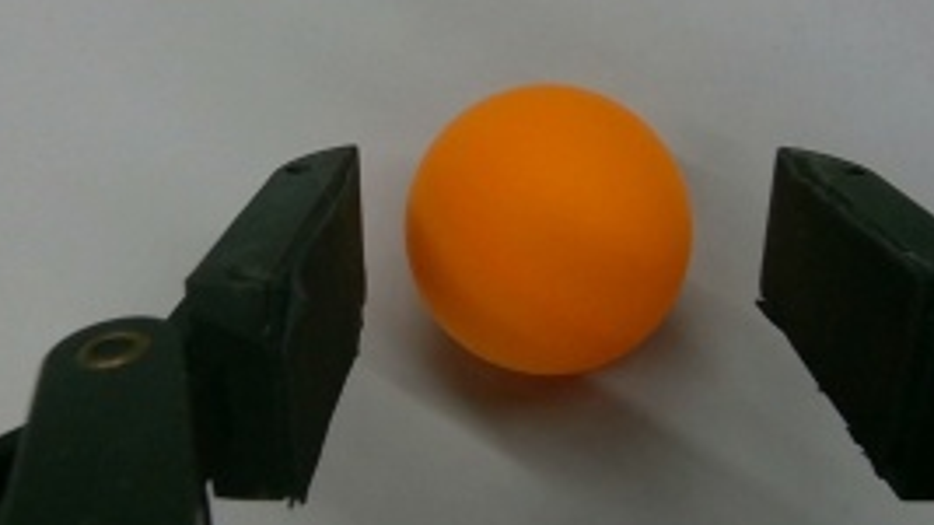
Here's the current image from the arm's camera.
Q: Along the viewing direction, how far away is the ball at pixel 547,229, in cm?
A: 9.9
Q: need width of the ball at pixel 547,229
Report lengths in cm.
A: 3.9
